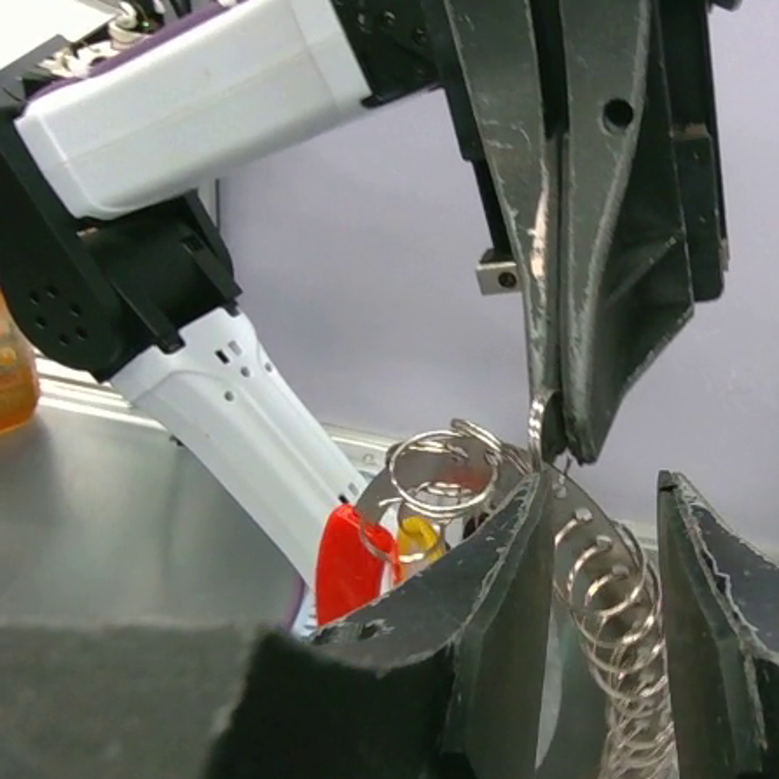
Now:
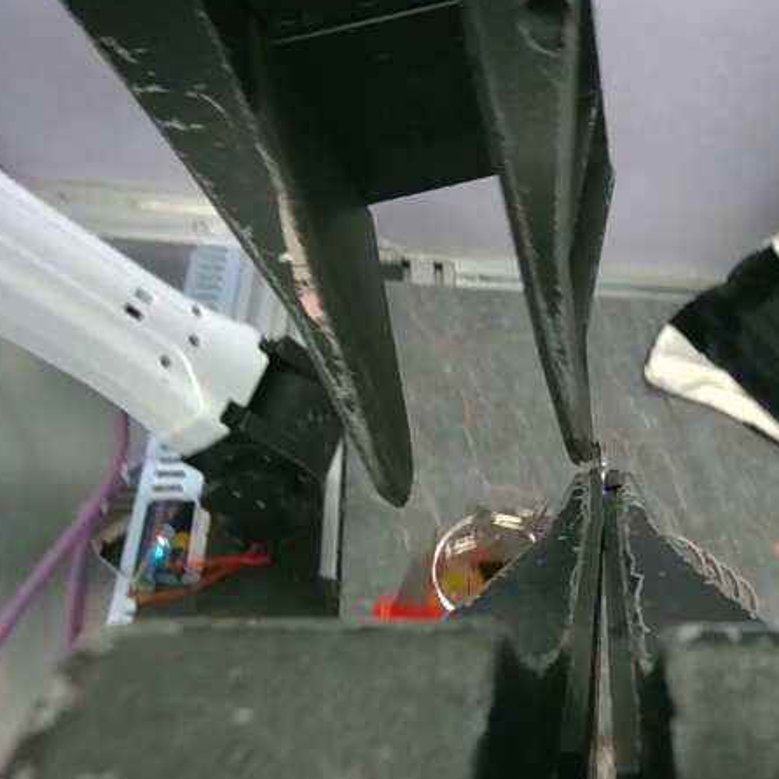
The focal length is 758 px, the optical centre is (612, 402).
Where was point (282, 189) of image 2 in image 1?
moved
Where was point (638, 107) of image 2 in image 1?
[748, 397]
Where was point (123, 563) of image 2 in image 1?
hidden
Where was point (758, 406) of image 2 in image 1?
out of view
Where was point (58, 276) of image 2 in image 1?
[296, 466]
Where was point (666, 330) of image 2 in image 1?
hidden
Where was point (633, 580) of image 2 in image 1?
on the gripper
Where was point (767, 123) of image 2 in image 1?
out of view
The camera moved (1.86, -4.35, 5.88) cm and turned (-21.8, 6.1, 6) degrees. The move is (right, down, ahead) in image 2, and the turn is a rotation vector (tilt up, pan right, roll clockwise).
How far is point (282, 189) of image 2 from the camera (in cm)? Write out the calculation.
Match in image 1: it moved, so can't triangulate
Estimated depth ≈ 12.8 cm
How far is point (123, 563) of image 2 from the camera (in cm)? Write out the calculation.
Match in image 1: hidden, so can't triangulate
Estimated depth ≈ 46.9 cm
